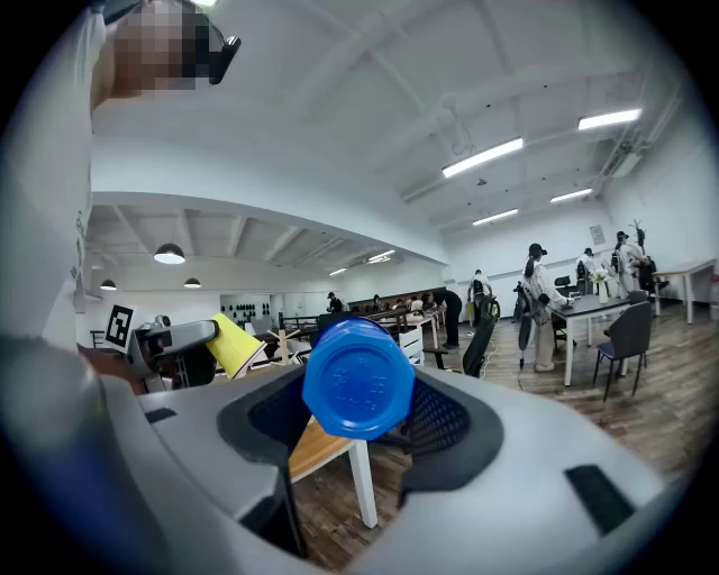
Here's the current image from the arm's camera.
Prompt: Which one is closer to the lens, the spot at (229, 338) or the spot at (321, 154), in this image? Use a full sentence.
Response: For the spot at (229, 338) versus the spot at (321, 154), closer to the camera is the spot at (229, 338).

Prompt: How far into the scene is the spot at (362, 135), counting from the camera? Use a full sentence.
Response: Along the camera's viewing axis, the spot at (362, 135) is 2.2 meters out.

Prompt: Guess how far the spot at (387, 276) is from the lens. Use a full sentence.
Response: Seen from the camera, the spot at (387, 276) lies at a depth of 7.0 meters.

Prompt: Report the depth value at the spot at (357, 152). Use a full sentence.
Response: In this image, the depth of the spot at (357, 152) is roughly 2.5 meters.

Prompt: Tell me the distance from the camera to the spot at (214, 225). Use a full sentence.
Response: The camera is separated from the spot at (214, 225) by 3.7 meters.

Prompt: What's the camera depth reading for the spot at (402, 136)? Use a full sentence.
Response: The photo places the spot at (402, 136) at a depth of 2.2 meters.

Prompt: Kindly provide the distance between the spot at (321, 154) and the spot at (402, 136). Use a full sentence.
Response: Measured point to point, the spot at (321, 154) and the spot at (402, 136) are 1.3 meters apart.

